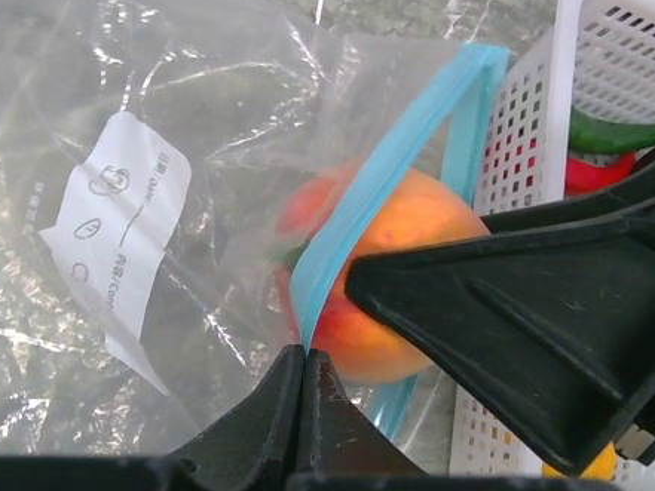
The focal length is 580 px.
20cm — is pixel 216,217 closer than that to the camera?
no
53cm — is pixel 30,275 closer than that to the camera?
yes
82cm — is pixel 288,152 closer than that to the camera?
yes
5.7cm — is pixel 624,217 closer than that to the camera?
no
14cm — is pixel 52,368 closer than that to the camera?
no
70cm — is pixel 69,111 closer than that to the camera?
yes
